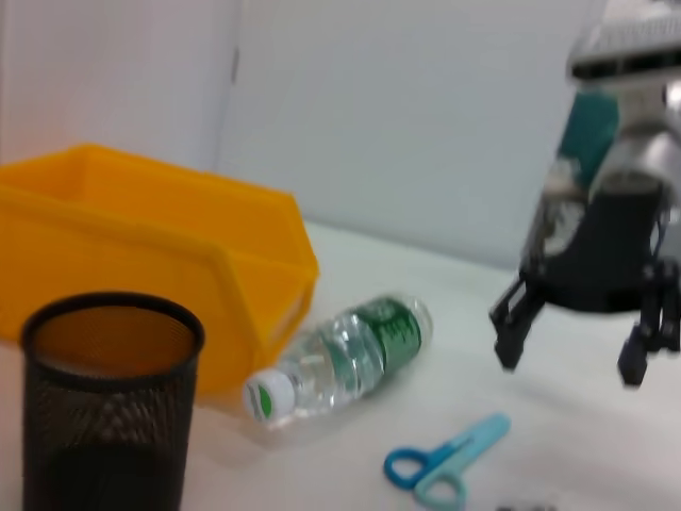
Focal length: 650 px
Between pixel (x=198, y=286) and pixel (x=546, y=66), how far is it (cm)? About 50.0 cm.
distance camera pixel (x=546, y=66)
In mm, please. Its depth is about 716 mm.
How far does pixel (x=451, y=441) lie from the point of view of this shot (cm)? It's about 43.2 cm away.
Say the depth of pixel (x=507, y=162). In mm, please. Looks like 758 mm.
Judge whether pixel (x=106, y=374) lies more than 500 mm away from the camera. Nope
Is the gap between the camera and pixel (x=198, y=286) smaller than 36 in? Yep
